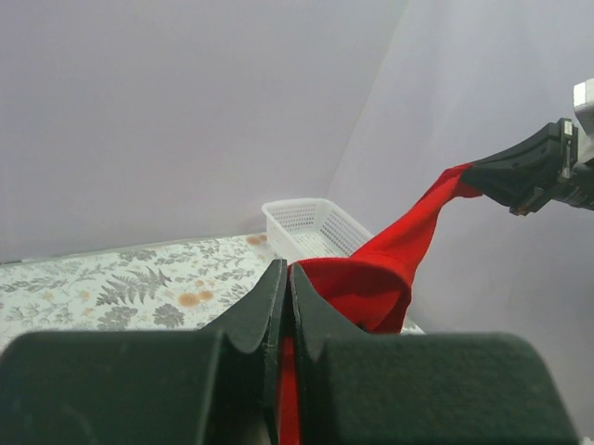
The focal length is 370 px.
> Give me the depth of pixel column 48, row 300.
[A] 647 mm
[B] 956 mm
[A]
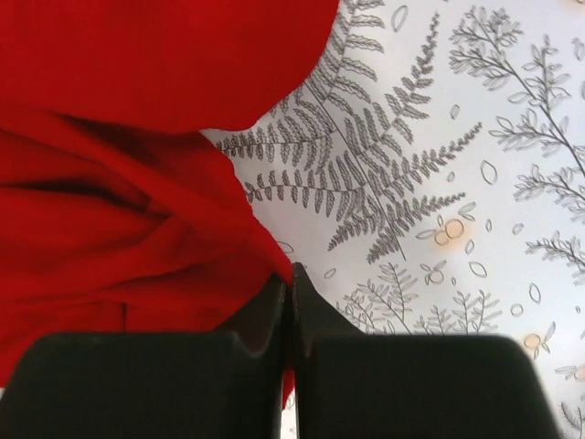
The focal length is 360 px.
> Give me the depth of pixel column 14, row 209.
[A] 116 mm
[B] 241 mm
[A]
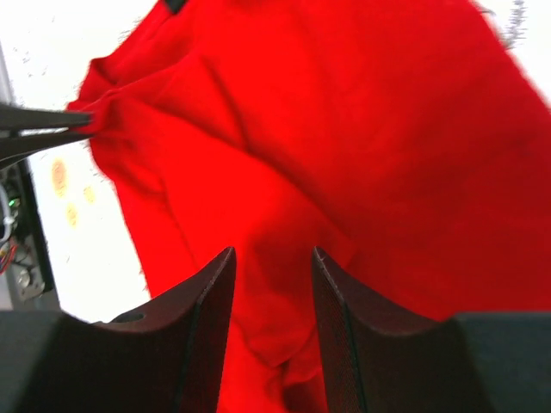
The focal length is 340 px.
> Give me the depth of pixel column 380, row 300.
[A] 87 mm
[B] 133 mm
[A]
